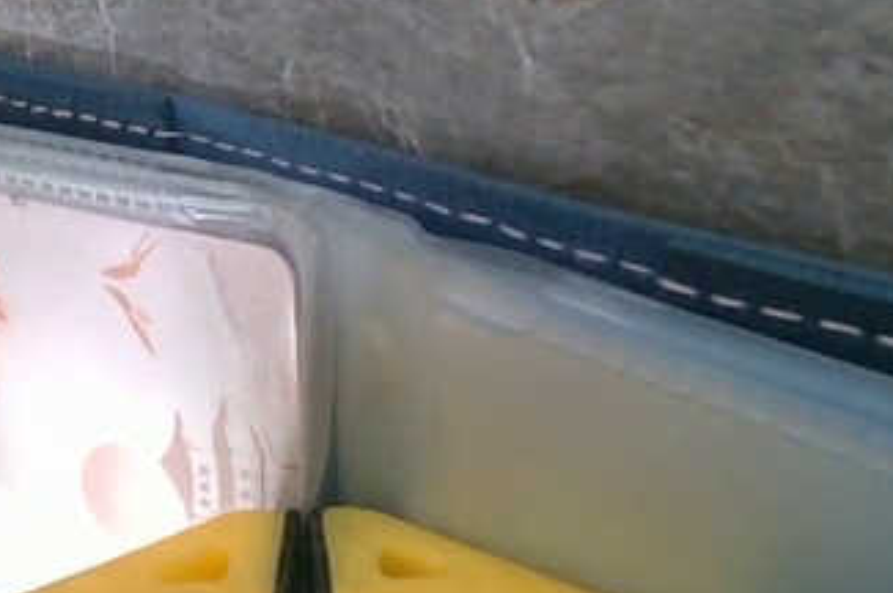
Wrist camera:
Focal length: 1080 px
Across and up/down, how far is the top sleeve seen at (103, 328) from where the TCP is pointing? No need to be exact. Say it as you would aloud.
Left: two centimetres and up: two centimetres
Across and up/down, how far is the empty-looking sleeves seen at (789, 465) from where the TCP is pointing? No need to be exact. Say it as you would aloud.
Right: three centimetres and up: three centimetres
Depth reading at the top sleeve seen at (103, 328)? No need to be exact. Say it as you would aloud.
Nine centimetres
